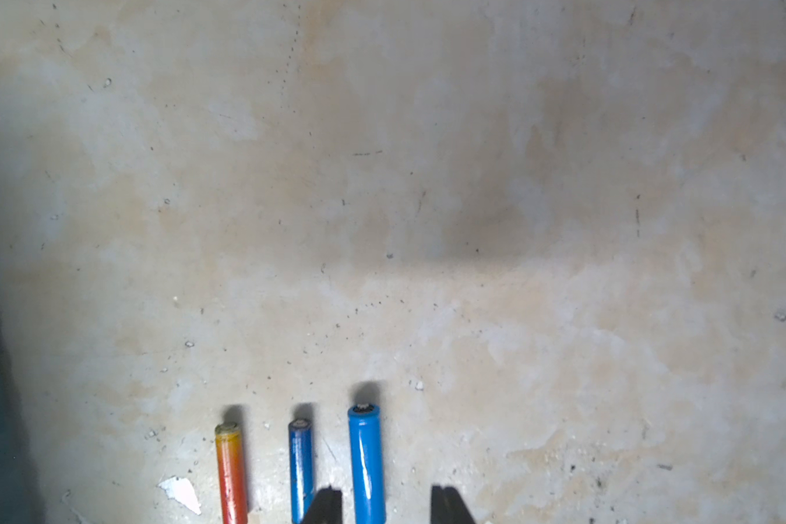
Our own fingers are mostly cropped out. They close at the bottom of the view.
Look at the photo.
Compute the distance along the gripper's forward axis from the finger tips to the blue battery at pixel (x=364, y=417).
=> 0.062 m
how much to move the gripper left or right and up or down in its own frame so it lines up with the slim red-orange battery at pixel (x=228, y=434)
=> 0.059 m left, 0.035 m down
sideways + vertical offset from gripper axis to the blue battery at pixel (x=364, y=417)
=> 0.003 m left, 0.030 m down
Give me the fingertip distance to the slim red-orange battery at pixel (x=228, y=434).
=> 0.090 m
